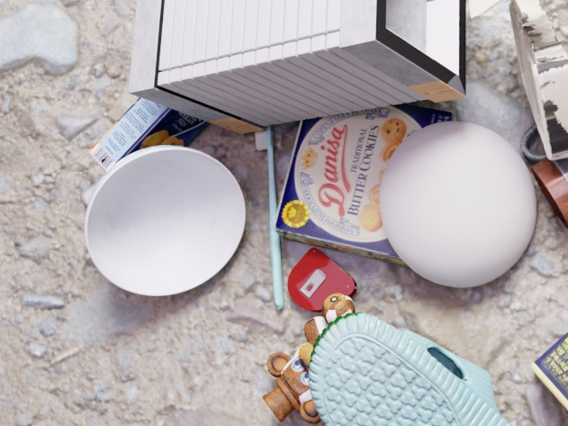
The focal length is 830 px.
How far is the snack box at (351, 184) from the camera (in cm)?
77.2
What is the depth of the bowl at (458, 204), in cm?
72.0
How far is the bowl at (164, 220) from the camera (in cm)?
77.1
